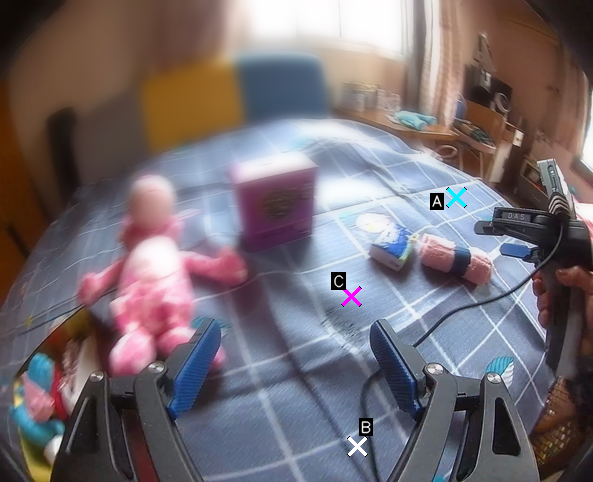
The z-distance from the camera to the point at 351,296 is 10.4 inches.
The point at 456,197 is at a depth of 16.7 inches.
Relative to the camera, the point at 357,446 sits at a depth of 5.6 inches.
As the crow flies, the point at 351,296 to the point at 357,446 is 6.7 inches.
